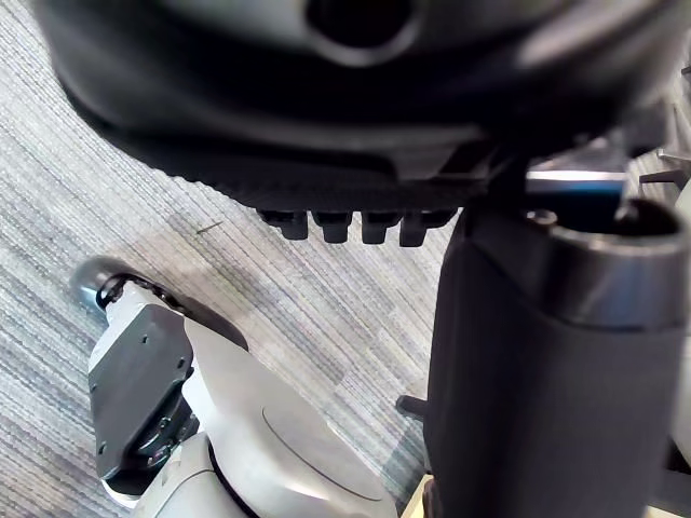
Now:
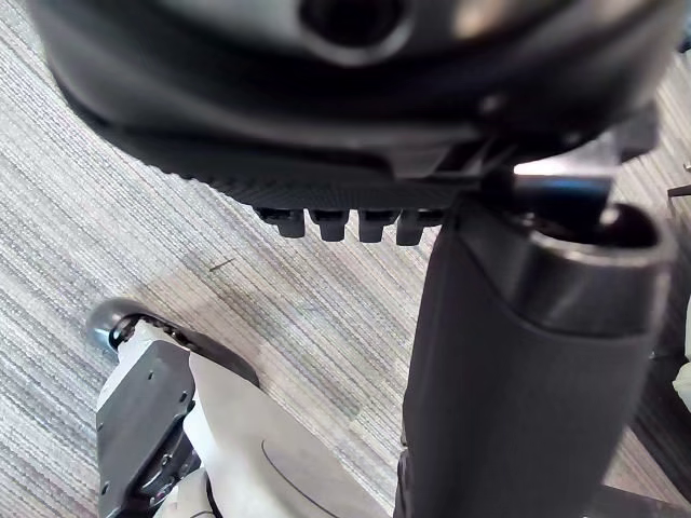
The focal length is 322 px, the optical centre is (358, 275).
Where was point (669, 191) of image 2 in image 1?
[641, 177]
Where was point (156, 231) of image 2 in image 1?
[139, 188]
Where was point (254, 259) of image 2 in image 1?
[242, 224]
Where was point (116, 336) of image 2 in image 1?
[103, 296]
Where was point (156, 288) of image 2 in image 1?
[140, 249]
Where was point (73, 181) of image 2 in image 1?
[49, 130]
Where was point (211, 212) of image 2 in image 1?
hidden
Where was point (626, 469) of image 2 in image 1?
hidden
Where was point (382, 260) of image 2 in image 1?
hidden
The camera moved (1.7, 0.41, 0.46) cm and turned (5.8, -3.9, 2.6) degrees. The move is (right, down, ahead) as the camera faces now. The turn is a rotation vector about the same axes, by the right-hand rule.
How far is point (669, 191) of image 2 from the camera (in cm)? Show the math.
Match in image 1: (641, 177)
Lens distortion: small
With the camera's turn undone = (641, 177) rotated by (-5.8, 3.9, -2.6) degrees = (669, 193)
Parallax in y = 193 - 191 = 2 px, too small to triangulate
Depth by eye: about 83.4 cm
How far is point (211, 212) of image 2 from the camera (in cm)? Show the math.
Match in image 1: hidden, so can't triangulate
Depth by eye: about 42.6 cm
